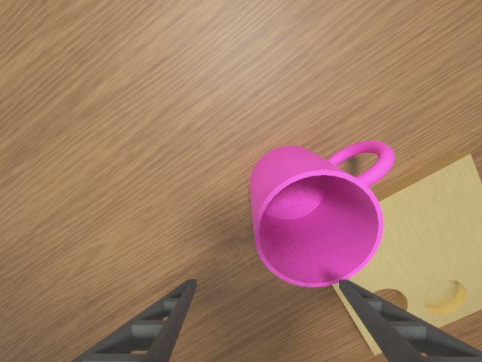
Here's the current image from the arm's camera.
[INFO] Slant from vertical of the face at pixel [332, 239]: 0°
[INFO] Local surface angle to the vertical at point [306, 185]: 90°
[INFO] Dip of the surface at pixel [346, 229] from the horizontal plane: 90°
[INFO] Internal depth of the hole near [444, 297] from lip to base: 0.010 m
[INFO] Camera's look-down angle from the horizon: 74°
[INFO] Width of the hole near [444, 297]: 0.046 m
